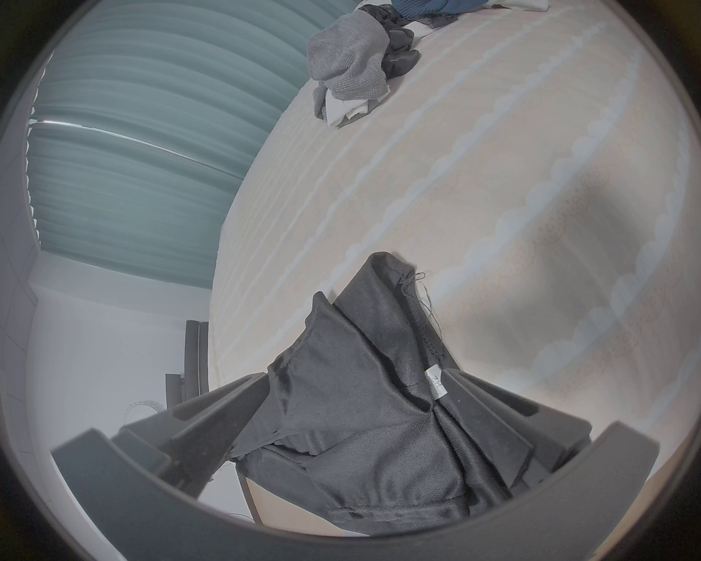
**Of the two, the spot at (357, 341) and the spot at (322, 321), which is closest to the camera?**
the spot at (357, 341)

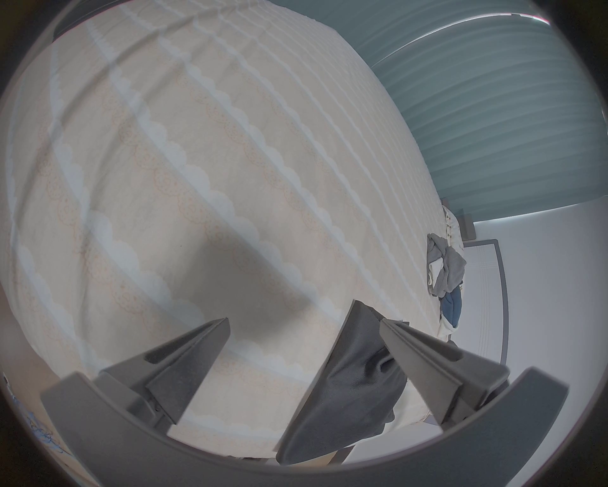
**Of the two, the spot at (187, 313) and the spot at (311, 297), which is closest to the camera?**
the spot at (187, 313)

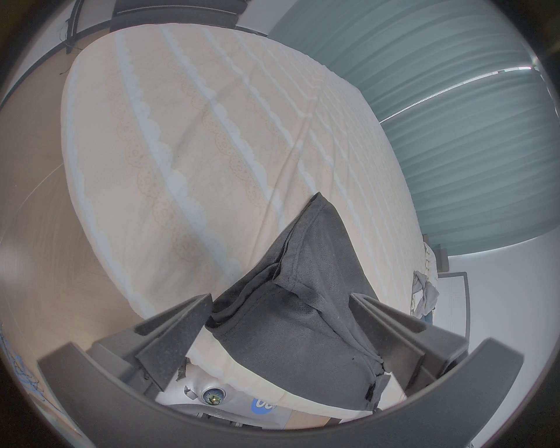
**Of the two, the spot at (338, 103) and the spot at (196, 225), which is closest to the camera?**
the spot at (196, 225)

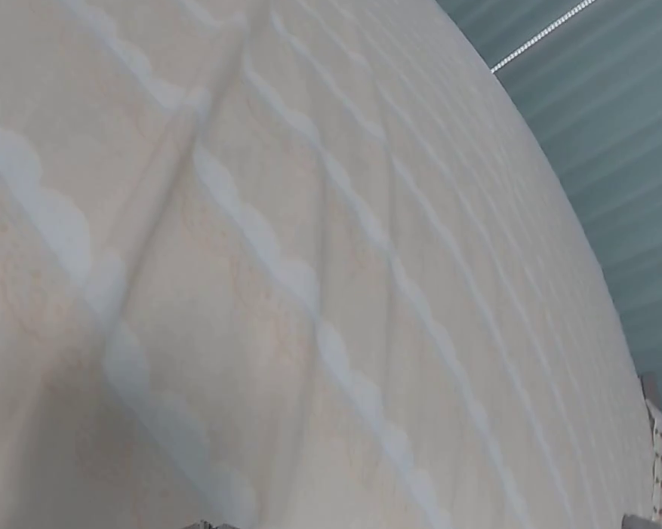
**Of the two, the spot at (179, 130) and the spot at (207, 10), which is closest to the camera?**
the spot at (179, 130)

